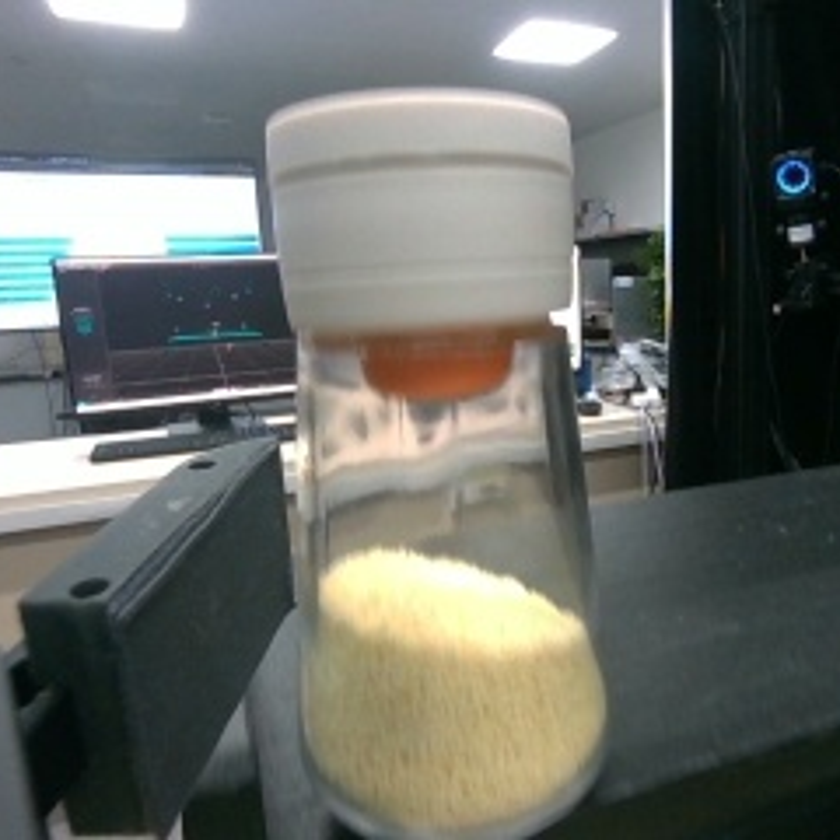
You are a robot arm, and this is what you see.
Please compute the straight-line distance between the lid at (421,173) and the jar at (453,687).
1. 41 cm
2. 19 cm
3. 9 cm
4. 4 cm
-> 3. 9 cm
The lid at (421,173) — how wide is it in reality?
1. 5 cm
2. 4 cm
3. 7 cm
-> 1. 5 cm
